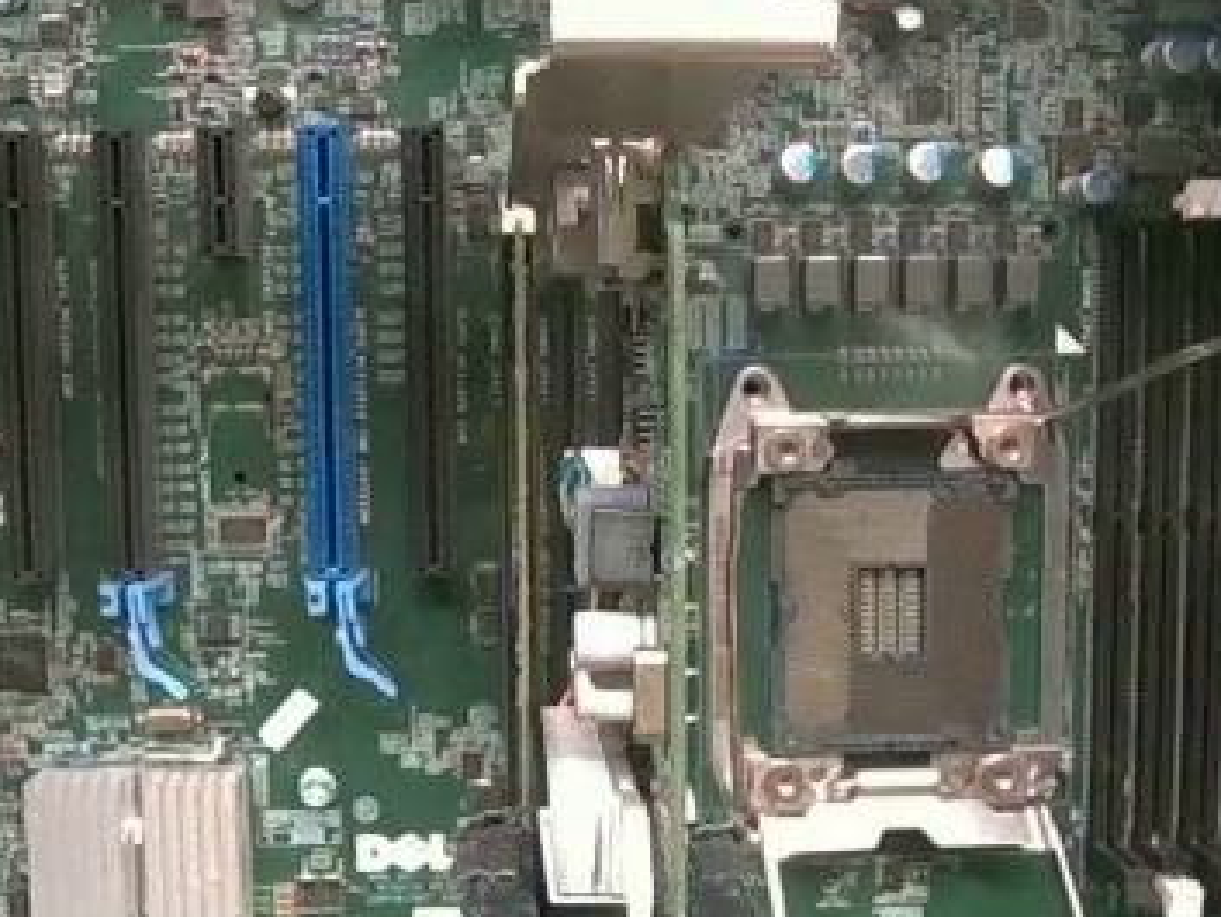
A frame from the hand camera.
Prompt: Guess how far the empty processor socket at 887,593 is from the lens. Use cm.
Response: 28.6 cm.

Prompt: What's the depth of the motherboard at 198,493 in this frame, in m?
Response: 0.281 m.

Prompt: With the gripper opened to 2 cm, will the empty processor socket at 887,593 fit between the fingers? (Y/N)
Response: N.

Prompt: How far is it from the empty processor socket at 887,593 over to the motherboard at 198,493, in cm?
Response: 14.5 cm.

